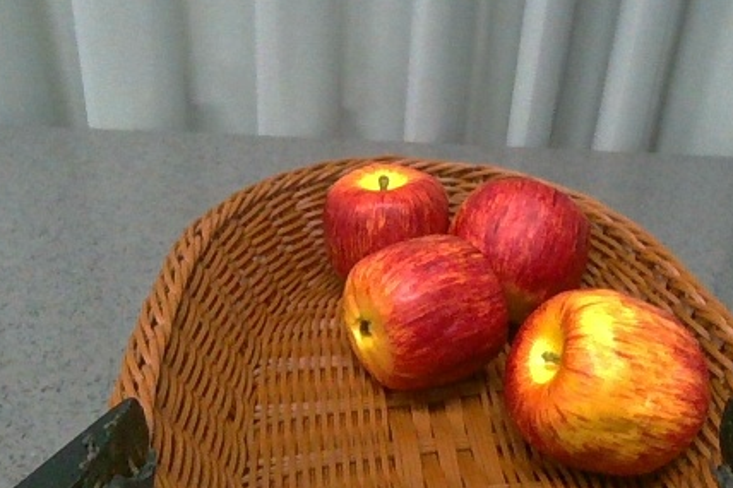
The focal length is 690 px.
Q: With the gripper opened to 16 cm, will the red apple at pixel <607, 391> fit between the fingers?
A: yes
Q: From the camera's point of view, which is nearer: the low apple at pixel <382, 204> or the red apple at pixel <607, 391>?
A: red apple
